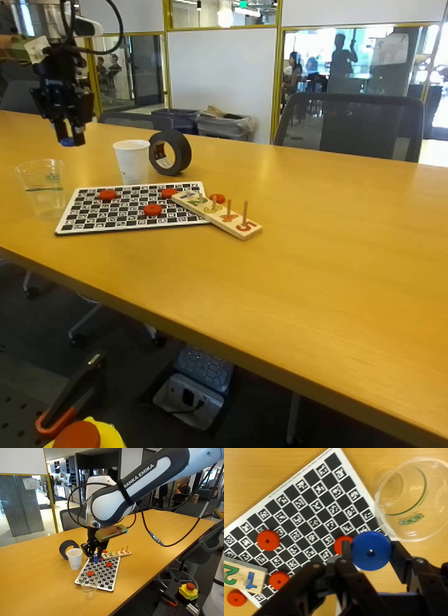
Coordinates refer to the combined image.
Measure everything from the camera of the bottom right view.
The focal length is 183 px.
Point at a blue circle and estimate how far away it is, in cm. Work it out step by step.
Location: (369, 538)
Edge pixels: (370, 530), (370, 570)
Size in the image = 570 - 530 = 40 px
Actual size ≈ 3.7 cm
Depth = focal length · actual size / size in the image = 183 · 3.7 / 40 = 16.9 cm
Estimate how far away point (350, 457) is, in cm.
28.2
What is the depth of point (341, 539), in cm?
30.7
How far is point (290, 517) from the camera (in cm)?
30.4
